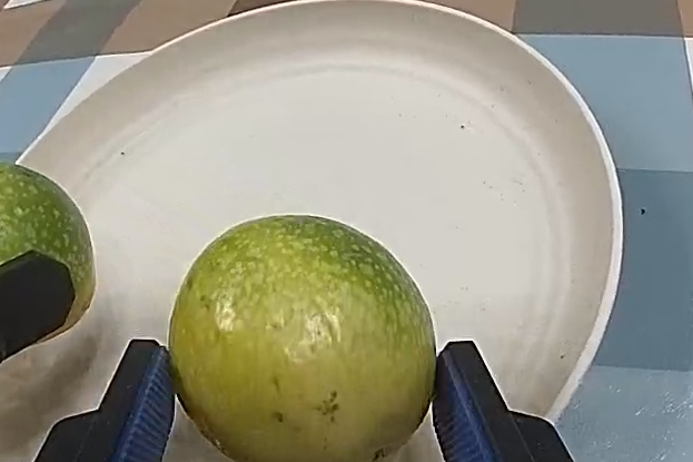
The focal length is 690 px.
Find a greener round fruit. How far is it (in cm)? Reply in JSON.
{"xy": [304, 346], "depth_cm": 10.9}
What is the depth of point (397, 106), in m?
0.244
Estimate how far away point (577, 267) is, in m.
0.170
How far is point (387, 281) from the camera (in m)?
0.120
